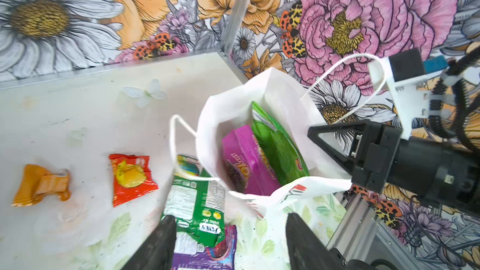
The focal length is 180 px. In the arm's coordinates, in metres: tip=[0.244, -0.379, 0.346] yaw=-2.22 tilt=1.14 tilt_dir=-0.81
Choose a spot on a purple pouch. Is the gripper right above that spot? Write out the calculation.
Purple pouch: at (204, 266)
Spot straight below the gripper: (177, 257)
Offset right in the image ≈ 0.047 m
Offset up in the image ≈ -0.013 m
Image right, in the arm's axes = (cos(yaw), sin(yaw)) = (cos(-2.22), sin(-2.22)) = (-0.605, -0.797)
Image up, in the arm's axes = (-sin(yaw), cos(yaw)) = (0.797, -0.605)
Move = offset right · image right + offset up · image up = 0.047 · (-0.605, -0.797) + (-0.013) · (0.797, -0.605) = (-0.039, -0.030) m
Target = tip + move = (0.244, -0.379) + (-0.039, -0.030) = (0.205, -0.409) m
Length of the move = √((-0.039)² + (-0.030)²) = 0.049 m
Lined up (within 0.02 m)? 0.049 ≥ 0.02, so no
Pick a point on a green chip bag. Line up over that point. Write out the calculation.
Green chip bag: at (277, 148)
Spot straight below the gripper: (177, 257)
Offset right in the image ≈ 0.148 m
Offset up in the image ≈ 0.159 m
Image right, in the arm's axes = (cos(yaw), sin(yaw)) = (cos(-2.22), sin(-2.22)) = (-0.605, -0.797)
Image up, in the arm's axes = (-sin(yaw), cos(yaw)) = (0.797, -0.605)
Move = offset right · image right + offset up · image up = 0.148 · (-0.605, -0.797) + 0.159 · (0.797, -0.605) = (0.037, -0.214) m
Target = tip + move = (0.244, -0.379) + (0.037, -0.214) = (0.281, -0.593) m
Length of the move = √(0.037² + (-0.214)²) = 0.217 m
Lined up before moving (within 0.02 m)? 0.217 ≥ 0.02, so no
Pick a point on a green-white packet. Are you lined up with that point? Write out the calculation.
Green-white packet: at (196, 198)
Spot straight below the gripper: (177, 257)
Offset right in the image ≈ 0.020 m
Offset up in the image ≈ 0.097 m
Image right, in the arm's axes = (cos(yaw), sin(yaw)) = (cos(-2.22), sin(-2.22)) = (-0.605, -0.797)
Image up, in the arm's axes = (-sin(yaw), cos(yaw)) = (0.797, -0.605)
Move = offset right · image right + offset up · image up = 0.020 · (-0.605, -0.797) + 0.097 · (0.797, -0.605) = (0.065, -0.075) m
Target = tip + move = (0.244, -0.379) + (0.065, -0.075) = (0.309, -0.454) m
Length of the move = √(0.065² + (-0.075)²) = 0.099 m
Lined up (within 0.02 m)? 0.099 ≥ 0.02, so no
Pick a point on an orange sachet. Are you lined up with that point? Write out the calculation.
Orange sachet: at (41, 186)
Spot straight below the gripper: (177, 257)
Offset right in the image ≈ -0.258 m
Offset up in the image ≈ 0.097 m
Image right, in the arm's axes = (cos(yaw), sin(yaw)) = (cos(-2.22), sin(-2.22)) = (-0.605, -0.797)
Image up, in the arm's axes = (-sin(yaw), cos(yaw)) = (0.797, -0.605)
Move = offset right · image right + offset up · image up = -0.258 · (-0.605, -0.797) + 0.097 · (0.797, -0.605) = (0.233, 0.147) m
Target = tip + move = (0.244, -0.379) + (0.233, 0.147) = (0.477, -0.232) m
Length of the move = √(0.233² + 0.147²) = 0.275 m
Lined up (within 0.02 m)? 0.275 ≥ 0.02, so no
